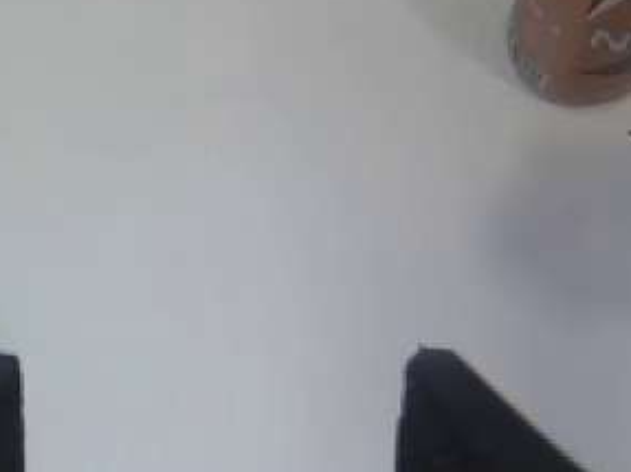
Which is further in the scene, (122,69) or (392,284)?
(122,69)

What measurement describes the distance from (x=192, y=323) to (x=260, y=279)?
0.031 meters

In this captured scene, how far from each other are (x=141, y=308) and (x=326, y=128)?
0.101 metres

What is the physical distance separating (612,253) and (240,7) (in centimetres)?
17.4

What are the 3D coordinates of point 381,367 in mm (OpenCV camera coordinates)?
(23, 47, 401)

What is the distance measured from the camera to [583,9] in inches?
14.14

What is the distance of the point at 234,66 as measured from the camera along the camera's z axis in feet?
1.436

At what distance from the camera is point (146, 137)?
1.409 feet

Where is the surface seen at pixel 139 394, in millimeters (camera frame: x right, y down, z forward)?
(-65, 58, 399)

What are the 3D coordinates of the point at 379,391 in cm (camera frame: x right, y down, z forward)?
(2.2, 5.5, 39.9)

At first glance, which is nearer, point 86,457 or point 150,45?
point 86,457

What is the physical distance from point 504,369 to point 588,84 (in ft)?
0.351

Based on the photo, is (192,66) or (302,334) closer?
(302,334)

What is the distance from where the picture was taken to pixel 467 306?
0.408 m

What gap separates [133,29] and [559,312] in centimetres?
20.2

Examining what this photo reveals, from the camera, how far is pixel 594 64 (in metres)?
0.387

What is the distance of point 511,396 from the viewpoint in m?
0.398

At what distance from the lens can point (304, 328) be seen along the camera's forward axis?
0.406 m

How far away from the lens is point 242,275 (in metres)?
0.412

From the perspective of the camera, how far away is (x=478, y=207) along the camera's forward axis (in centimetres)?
41.8

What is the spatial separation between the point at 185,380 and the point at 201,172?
0.082 meters
